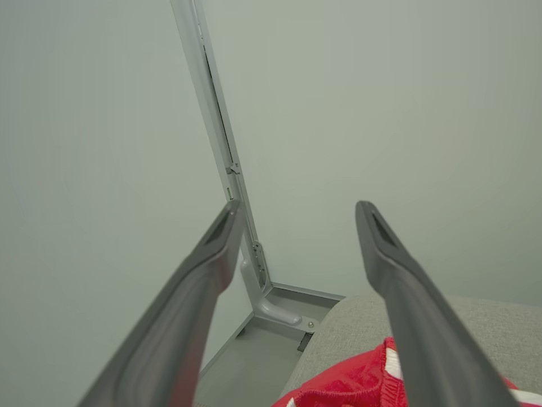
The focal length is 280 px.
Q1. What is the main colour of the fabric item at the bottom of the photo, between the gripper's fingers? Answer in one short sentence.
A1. It is mainly red.

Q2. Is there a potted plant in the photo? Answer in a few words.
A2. No, there isn't.

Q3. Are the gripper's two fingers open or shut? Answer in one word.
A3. Open

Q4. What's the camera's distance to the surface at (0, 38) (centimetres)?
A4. 36.2 cm

